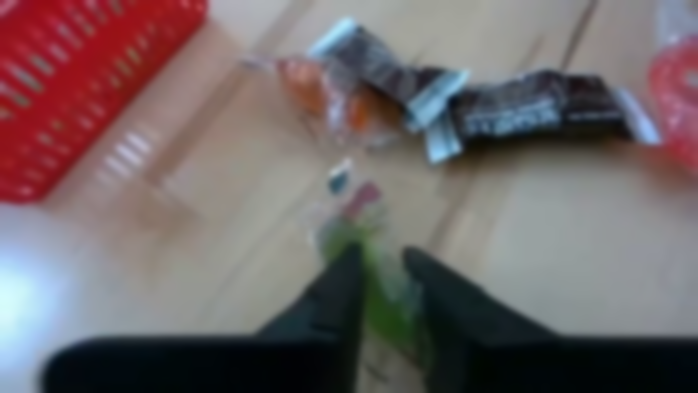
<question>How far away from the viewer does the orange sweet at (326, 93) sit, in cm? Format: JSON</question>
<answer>{"answer_cm": 12.7}</answer>
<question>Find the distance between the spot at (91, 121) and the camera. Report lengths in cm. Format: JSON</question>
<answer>{"answer_cm": 14.7}</answer>
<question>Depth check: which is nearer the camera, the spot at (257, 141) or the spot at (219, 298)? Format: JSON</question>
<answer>{"answer": "spot at (219, 298)"}</answer>
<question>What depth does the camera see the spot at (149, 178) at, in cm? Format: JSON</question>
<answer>{"answer_cm": 14.3}</answer>
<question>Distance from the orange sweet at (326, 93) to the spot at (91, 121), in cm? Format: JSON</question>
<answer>{"answer_cm": 10.2}</answer>
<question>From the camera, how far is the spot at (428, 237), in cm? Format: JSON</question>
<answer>{"answer_cm": 11.7}</answer>
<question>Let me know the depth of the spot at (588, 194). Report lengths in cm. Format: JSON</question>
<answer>{"answer_cm": 11.4}</answer>
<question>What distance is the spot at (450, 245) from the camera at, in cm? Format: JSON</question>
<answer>{"answer_cm": 11.4}</answer>
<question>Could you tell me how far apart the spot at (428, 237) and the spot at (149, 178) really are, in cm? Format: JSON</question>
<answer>{"answer_cm": 11.2}</answer>
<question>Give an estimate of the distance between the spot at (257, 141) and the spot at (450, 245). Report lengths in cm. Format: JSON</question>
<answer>{"answer_cm": 8.4}</answer>
